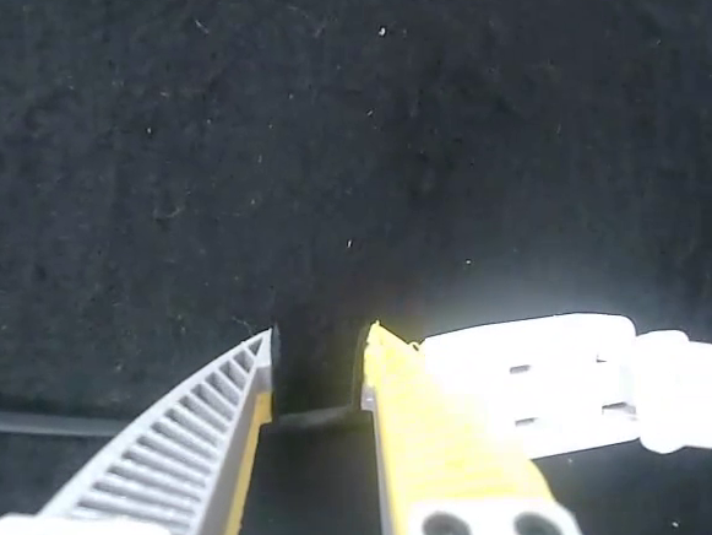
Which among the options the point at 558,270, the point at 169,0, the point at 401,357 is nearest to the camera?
the point at 401,357

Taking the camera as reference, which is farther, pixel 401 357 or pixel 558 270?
pixel 558 270

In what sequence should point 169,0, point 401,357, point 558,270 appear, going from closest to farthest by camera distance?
point 401,357 < point 169,0 < point 558,270

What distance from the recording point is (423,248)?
14.7 cm

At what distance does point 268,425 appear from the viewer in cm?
13.0

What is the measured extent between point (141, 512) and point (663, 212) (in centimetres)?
16.1

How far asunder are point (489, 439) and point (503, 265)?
0.241 ft

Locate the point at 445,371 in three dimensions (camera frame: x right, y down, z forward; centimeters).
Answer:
(2.1, 2.5, 13.4)

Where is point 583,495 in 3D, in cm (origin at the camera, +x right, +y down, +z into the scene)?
(6.0, 6.0, 15.0)

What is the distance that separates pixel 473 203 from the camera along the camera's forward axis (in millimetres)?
153

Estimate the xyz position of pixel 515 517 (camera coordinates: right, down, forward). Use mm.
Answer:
(19, 30, 68)

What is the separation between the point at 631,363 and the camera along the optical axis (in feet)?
0.42

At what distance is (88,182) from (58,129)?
0.01 meters

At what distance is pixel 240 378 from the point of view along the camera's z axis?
0.373ft

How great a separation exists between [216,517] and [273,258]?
65 millimetres

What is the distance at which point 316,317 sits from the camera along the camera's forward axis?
0.14 m

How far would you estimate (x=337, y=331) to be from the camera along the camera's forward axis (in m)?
0.14

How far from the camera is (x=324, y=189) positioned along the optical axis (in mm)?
141

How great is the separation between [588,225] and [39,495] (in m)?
0.15

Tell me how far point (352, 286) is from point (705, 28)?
14.9cm

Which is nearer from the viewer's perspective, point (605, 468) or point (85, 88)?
point (85, 88)

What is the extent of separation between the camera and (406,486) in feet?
0.26
